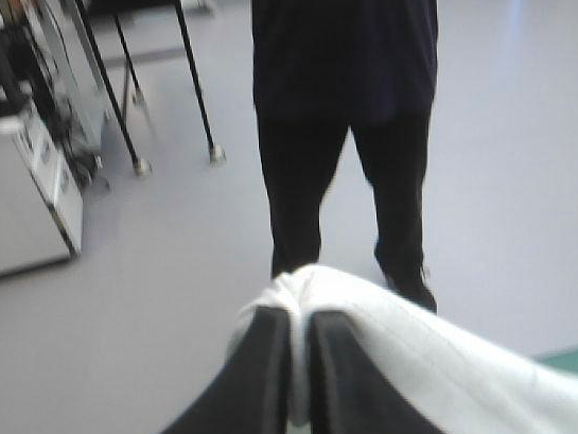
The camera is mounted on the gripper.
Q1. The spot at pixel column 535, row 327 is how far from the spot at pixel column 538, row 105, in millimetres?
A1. 1401

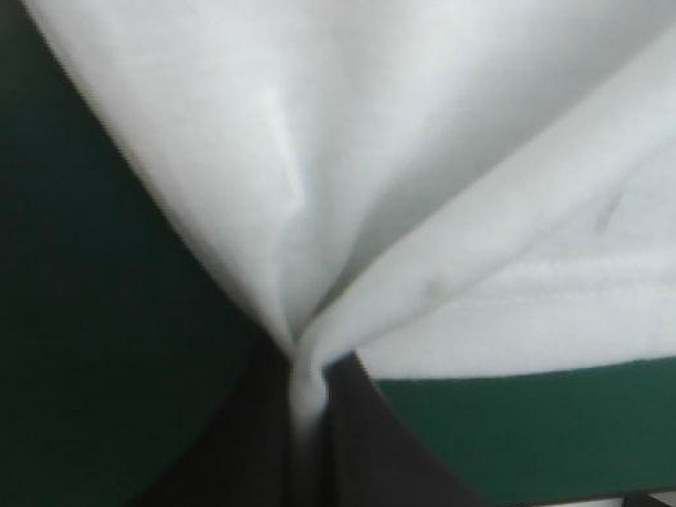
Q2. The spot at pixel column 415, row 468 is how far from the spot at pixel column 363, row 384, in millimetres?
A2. 22

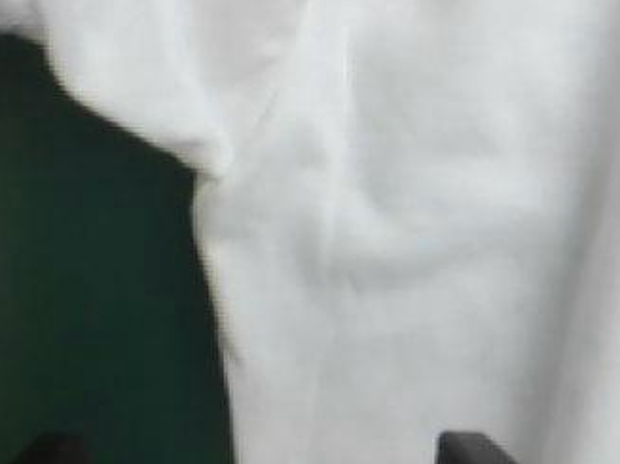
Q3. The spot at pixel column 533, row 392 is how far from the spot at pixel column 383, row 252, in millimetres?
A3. 41

